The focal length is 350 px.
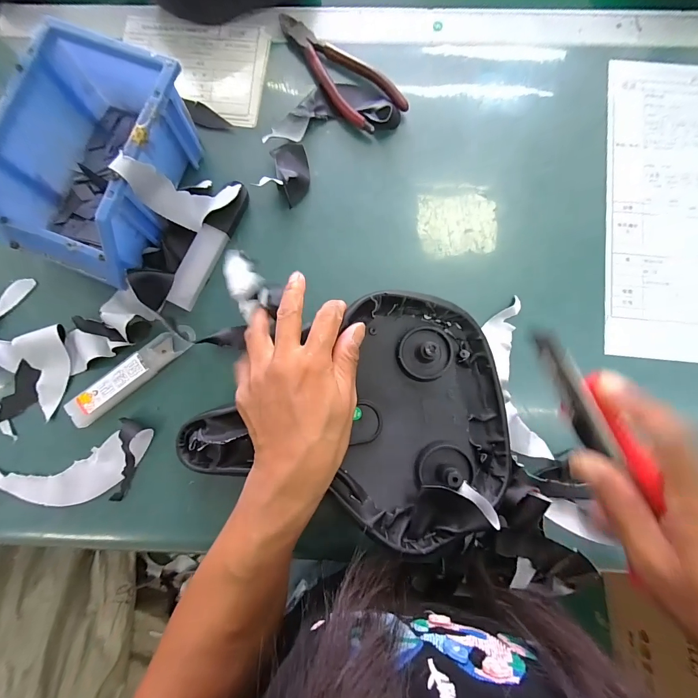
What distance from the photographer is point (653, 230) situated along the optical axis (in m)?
0.35

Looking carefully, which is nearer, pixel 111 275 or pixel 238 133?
pixel 111 275

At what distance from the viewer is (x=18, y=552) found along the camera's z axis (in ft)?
2.11

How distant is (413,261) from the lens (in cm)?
34.9

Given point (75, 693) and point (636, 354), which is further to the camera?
point (75, 693)

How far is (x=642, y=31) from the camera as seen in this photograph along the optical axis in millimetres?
380

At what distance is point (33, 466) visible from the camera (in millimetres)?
297

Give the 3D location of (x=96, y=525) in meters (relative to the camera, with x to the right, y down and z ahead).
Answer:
(-0.223, 0.156, 0.291)

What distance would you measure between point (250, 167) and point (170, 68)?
0.299ft

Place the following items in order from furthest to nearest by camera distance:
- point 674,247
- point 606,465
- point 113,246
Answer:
point 674,247, point 113,246, point 606,465

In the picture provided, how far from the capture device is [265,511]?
206mm

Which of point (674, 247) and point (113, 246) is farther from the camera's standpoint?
point (674, 247)

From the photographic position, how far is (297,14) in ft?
1.21

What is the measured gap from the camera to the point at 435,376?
0.27m

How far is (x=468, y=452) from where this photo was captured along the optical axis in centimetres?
27.0

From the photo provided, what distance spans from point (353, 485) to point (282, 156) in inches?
11.88

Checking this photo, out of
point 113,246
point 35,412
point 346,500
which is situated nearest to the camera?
point 346,500

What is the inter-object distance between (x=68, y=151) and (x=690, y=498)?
51.8 centimetres

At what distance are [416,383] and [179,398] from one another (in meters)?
0.21

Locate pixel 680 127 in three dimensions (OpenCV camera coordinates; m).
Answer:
(0.321, -0.213, 0.368)

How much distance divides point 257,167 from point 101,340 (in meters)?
0.22

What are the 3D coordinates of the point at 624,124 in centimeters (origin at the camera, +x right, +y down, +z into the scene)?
(26.6, -21.6, 36.5)

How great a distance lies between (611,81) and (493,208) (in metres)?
0.18
